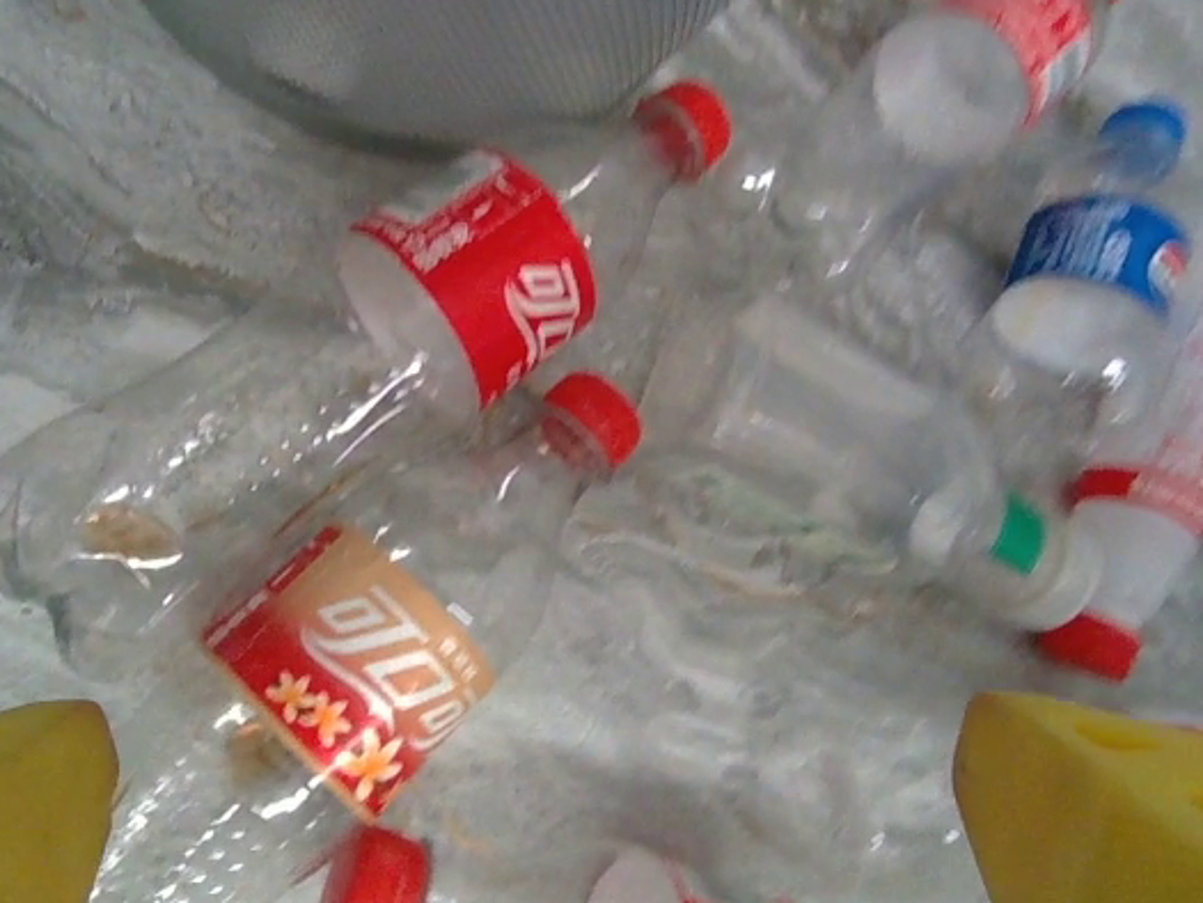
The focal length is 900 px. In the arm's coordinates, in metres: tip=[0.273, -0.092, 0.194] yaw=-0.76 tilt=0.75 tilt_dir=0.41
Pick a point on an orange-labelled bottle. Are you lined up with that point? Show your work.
Orange-labelled bottle: pixel (347, 672)
Going straight down, the gripper lands at: (347, 679)
Offset right in the image ≈ 0.000 m
Offset up in the image ≈ 0.001 m
Image right, in the arm's axes = (cos(yaw), sin(yaw)) = (cos(-0.76), sin(-0.76)) = (0.725, -0.689)
Image up, in the arm's axes = (-sin(yaw), cos(yaw)) = (0.689, 0.725)
Move = offset right × image right + offset up × image up = 0.000 × (0.725, -0.689) + 0.001 × (0.689, 0.725) = (0.001, 0.001) m
Goal = tip + move = (0.273, -0.092) + (0.001, 0.001) = (0.274, -0.091) m
Distance to move = √(0.001² + 0.001²) = 0.001 m
Lined up (within 0.02 m)? 0.001 < 0.02, so yes
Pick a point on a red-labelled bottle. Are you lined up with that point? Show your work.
Red-labelled bottle: pixel (461, 294)
Going straight down, the gripper lands at: (347, 679)
Offset right in the image ≈ 0.024 m
Offset up in the image ≈ 0.093 m
Image right, in the arm's axes = (cos(yaw), sin(yaw)) = (cos(-0.76), sin(-0.76)) = (0.725, -0.689)
Image up, in the arm's axes = (-sin(yaw), cos(yaw)) = (0.689, 0.725)
Move = offset right × image right + offset up × image up = 0.024 × (0.725, -0.689) + 0.093 × (0.689, 0.725) = (0.081, 0.051) m
Goal = tip + move = (0.273, -0.092) + (0.081, 0.051) = (0.354, -0.041) m
Distance to move = √(0.081² + 0.051²) = 0.096 m
Lined up (within 0.02 m)? 0.096 ≥ 0.02, so no
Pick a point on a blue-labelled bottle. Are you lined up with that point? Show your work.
Blue-labelled bottle: pixel (1091, 271)
Going straight down, the gripper lands at: (347, 679)
Offset right in the image ≈ 0.259 m
Offset up in the image ≈ 0.135 m
Image right, in the arm's axes = (cos(yaw), sin(yaw)) = (cos(-0.76), sin(-0.76)) = (0.725, -0.689)
Image up, in the arm's axes = (-sin(yaw), cos(yaw)) = (0.689, 0.725)
Move = offset right × image right + offset up × image up = 0.259 × (0.725, -0.689) + 0.135 × (0.689, 0.725) = (0.281, -0.081) m
Goal = tip + move = (0.273, -0.092) + (0.281, -0.081) = (0.554, -0.173) m
Distance to move = √(0.281² + (-0.081)²) = 0.292 m
Lined up (within 0.02 m)? 0.292 ≥ 0.02, so no
